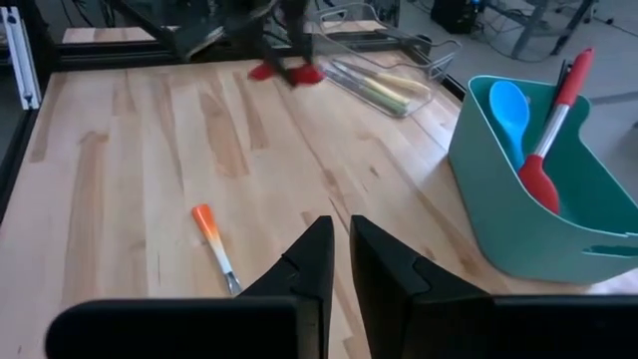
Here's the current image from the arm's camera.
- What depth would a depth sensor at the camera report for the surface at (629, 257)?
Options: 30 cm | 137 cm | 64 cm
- 30 cm
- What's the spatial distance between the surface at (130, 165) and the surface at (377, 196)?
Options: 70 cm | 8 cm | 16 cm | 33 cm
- 33 cm
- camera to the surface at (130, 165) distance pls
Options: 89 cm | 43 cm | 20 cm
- 43 cm
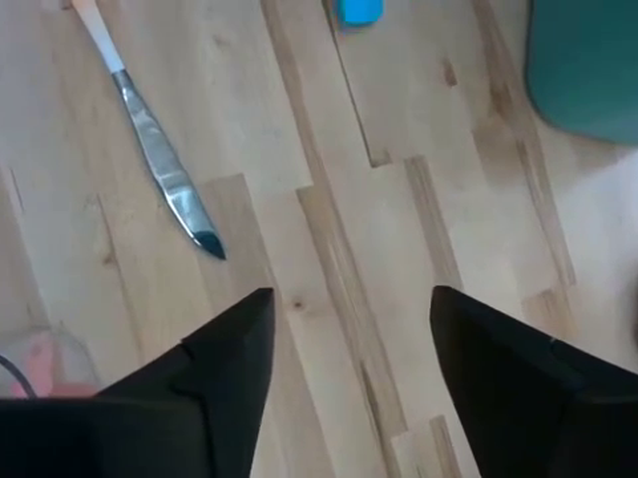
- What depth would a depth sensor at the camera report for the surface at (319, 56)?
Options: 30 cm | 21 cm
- 30 cm
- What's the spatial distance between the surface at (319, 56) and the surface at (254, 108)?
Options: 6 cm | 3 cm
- 6 cm
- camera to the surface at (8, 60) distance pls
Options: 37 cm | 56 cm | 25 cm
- 25 cm
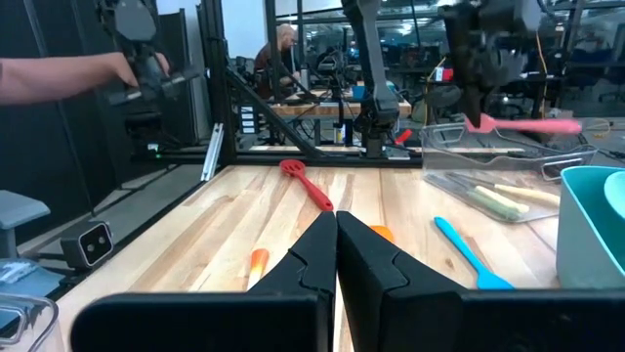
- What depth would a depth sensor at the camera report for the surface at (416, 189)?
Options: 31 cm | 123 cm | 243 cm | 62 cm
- 62 cm
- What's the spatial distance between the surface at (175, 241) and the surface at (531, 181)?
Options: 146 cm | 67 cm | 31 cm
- 67 cm
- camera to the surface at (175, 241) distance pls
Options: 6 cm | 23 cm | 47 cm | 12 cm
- 47 cm
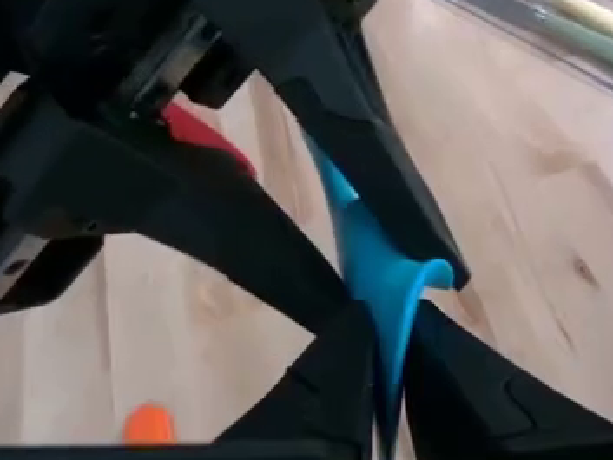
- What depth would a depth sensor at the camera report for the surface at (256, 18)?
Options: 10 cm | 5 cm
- 10 cm
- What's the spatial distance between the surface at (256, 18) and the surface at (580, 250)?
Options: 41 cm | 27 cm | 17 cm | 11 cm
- 27 cm
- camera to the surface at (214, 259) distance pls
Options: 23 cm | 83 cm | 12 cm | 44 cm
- 12 cm
